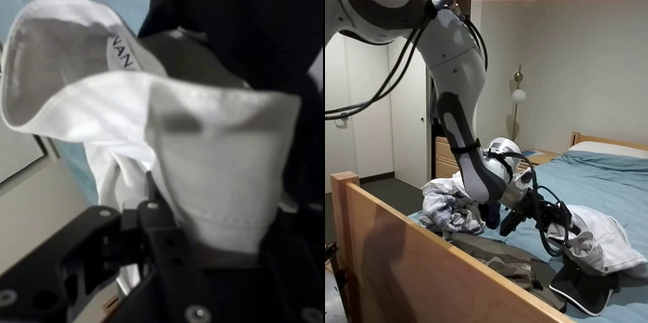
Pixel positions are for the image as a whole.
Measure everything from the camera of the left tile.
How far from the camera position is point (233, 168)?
0.112 meters

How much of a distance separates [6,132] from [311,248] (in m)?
1.505

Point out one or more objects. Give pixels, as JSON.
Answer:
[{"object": "white cloth", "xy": [171, 126]}]

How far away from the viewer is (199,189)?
11.3 cm

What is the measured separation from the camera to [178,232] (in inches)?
4.16

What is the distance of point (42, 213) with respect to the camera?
1.614 meters

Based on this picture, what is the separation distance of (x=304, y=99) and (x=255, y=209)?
0.352 ft

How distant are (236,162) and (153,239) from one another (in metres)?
0.038

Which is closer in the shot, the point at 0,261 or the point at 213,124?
the point at 213,124

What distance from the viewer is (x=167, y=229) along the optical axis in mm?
107

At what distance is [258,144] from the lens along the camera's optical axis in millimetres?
111

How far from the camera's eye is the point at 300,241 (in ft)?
0.348

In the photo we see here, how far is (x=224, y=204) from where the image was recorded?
111 millimetres

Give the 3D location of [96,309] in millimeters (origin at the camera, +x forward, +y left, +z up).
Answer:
(1939, 386, -888)

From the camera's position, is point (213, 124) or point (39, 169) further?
point (39, 169)

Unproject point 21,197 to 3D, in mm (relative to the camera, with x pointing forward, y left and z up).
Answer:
(1530, 681, -176)

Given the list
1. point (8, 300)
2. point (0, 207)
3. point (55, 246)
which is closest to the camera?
point (8, 300)

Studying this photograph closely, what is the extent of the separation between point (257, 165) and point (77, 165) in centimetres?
90.4
